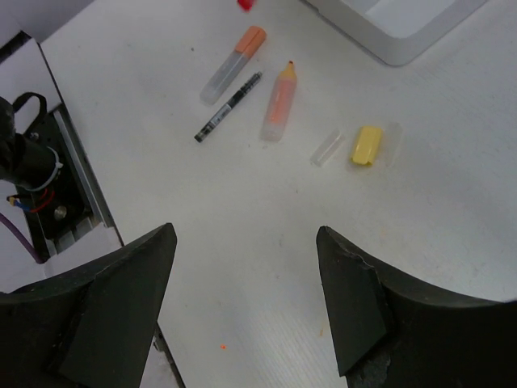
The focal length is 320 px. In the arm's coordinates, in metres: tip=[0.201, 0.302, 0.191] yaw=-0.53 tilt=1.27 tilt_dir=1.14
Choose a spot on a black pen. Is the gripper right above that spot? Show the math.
Black pen: pixel (236, 99)
Spot straight below the gripper: (304, 279)
Error right in the picture: about -0.073 m
Error up in the picture: about 0.215 m
Picture right, in the arm's axes = (cos(yaw), sin(yaw)) = (cos(-0.53), sin(-0.53)) = (0.863, -0.506)
Picture up, in the arm's axes = (-sin(yaw), cos(yaw)) = (0.506, 0.863)
Move = error right * picture right + error up * picture up = -0.073 * (0.863, -0.506) + 0.215 * (0.506, 0.863) = (0.046, 0.222) m
New position = tip + move = (0.201, 0.302) + (0.046, 0.222) = (0.247, 0.524) m
Distance to move = sqrt(0.046^2 + 0.222^2) = 0.227 m
Lined up (within 0.02 m)? 0.227 >= 0.02, so no
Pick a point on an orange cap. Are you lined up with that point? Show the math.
Orange cap: pixel (254, 38)
Spot straight below the gripper: (304, 279)
Error right in the picture: about -0.047 m
Error up in the picture: about 0.294 m
Picture right, in the arm's axes = (cos(yaw), sin(yaw)) = (cos(-0.53), sin(-0.53)) = (0.863, -0.506)
Picture up, in the arm's axes = (-sin(yaw), cos(yaw)) = (0.506, 0.863)
Move = error right * picture right + error up * picture up = -0.047 * (0.863, -0.506) + 0.294 * (0.506, 0.863) = (0.108, 0.278) m
New position = tip + move = (0.201, 0.302) + (0.108, 0.278) = (0.309, 0.580) m
Distance to move = sqrt(0.108^2 + 0.278^2) = 0.298 m
Lined up (within 0.02 m)? 0.298 >= 0.02, so no
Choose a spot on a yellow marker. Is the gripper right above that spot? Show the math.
Yellow marker: pixel (365, 149)
Spot straight below the gripper: (304, 279)
Error right in the picture: about 0.069 m
Error up in the picture: about 0.119 m
Picture right, in the arm's axes = (cos(yaw), sin(yaw)) = (cos(-0.53), sin(-0.53)) = (0.863, -0.506)
Picture up, in the arm's axes = (-sin(yaw), cos(yaw)) = (0.506, 0.863)
Move = error right * picture right + error up * picture up = 0.069 * (0.863, -0.506) + 0.119 * (0.506, 0.863) = (0.120, 0.068) m
New position = tip + move = (0.201, 0.302) + (0.120, 0.068) = (0.321, 0.370) m
Distance to move = sqrt(0.120^2 + 0.068^2) = 0.138 m
Lined up (within 0.02 m)? 0.138 >= 0.02, so no
